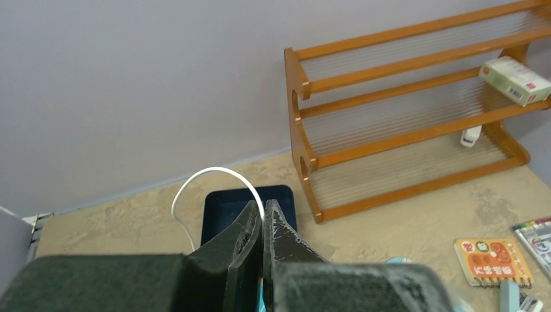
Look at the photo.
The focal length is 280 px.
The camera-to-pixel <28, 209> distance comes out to 64 cm.
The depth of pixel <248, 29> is 45 cm.
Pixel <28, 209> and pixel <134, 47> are 51 cm apart.
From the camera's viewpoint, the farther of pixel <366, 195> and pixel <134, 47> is pixel <366, 195>.
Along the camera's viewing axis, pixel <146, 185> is 68 cm out.
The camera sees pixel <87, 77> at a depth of 44 cm.
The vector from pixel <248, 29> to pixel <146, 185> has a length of 45 cm.
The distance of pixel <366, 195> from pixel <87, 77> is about 57 cm.
